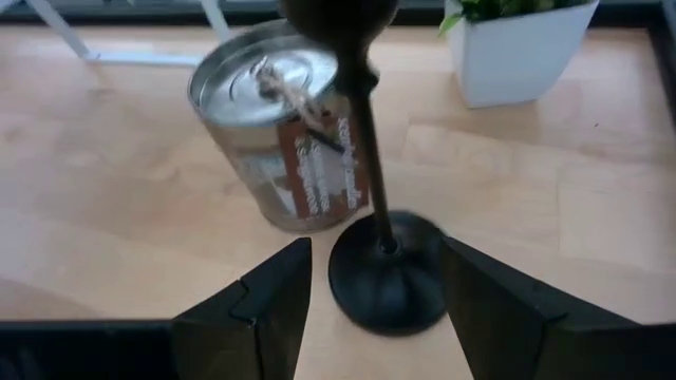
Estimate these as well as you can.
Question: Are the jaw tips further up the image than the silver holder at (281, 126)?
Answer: No.

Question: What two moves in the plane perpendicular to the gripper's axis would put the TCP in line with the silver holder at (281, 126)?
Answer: Left: 3cm; up: 3cm.

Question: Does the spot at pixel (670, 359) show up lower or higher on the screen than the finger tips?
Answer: Lower.

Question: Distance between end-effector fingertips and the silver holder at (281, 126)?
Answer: Roughly 6cm.

